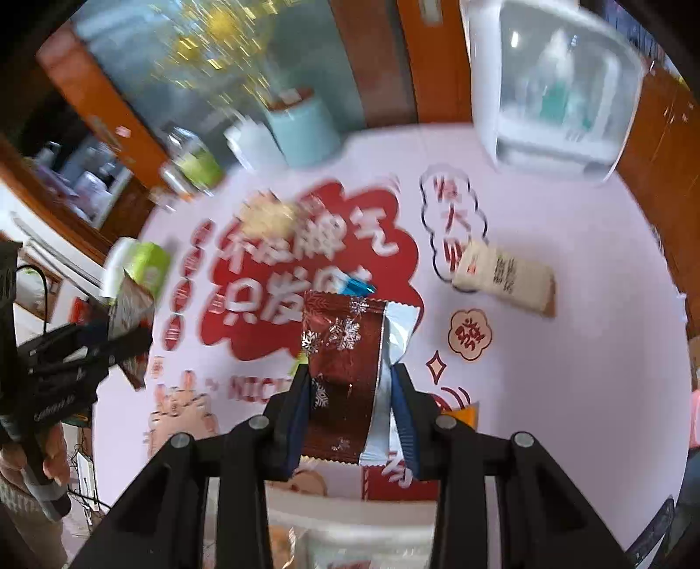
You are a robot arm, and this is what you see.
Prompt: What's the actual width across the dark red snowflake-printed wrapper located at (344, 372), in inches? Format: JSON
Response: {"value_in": 1.1}

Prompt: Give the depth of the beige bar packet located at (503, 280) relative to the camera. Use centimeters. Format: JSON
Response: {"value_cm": 27.0}

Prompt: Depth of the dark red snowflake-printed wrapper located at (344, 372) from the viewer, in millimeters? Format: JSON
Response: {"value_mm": 111}

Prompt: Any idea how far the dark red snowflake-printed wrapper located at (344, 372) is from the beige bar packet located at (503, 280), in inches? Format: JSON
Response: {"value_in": 9.7}

